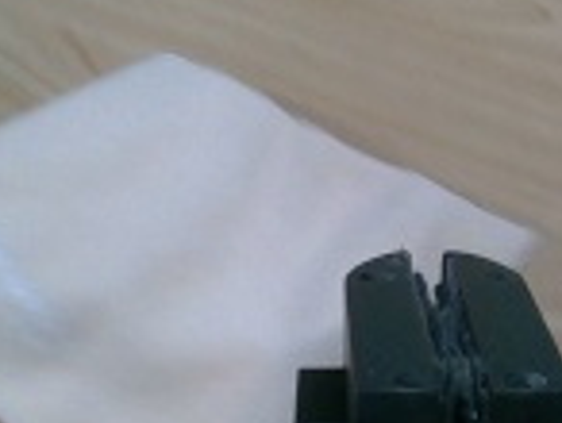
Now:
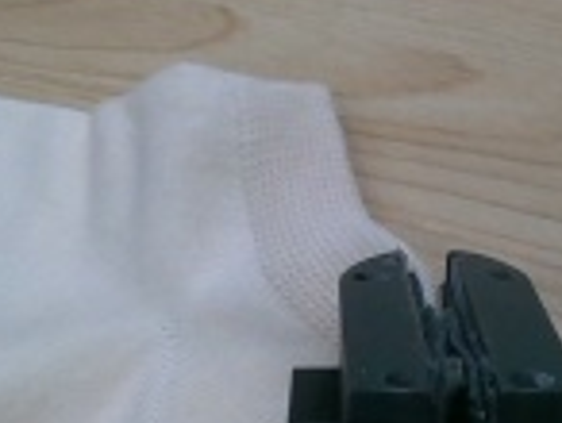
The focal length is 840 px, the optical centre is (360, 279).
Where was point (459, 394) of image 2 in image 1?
on the gripper
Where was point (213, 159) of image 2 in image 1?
hidden
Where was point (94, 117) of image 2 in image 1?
hidden
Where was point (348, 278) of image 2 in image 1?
on the gripper
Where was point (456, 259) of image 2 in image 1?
on the gripper
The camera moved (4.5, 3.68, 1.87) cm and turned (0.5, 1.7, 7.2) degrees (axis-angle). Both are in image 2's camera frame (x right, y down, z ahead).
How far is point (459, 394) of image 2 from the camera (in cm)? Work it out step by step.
In image 1: it moves with the camera, so can't triangulate
Depth: about 8.4 cm
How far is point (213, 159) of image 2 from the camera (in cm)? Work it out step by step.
In image 1: hidden, so can't triangulate
Depth: about 12.8 cm
